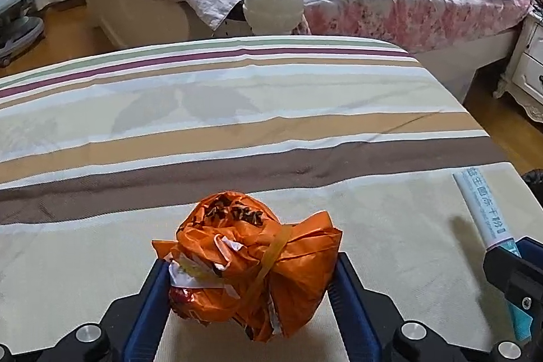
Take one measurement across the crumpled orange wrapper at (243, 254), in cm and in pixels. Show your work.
Actual size ≈ 4.0 cm
Edges: (229, 321), (256, 199)
Size in pixels = sqrt((256 - 229)^2 + (321 - 199)^2) = 125 px
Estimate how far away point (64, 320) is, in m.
0.126
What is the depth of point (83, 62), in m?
0.280
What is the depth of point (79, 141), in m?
0.204
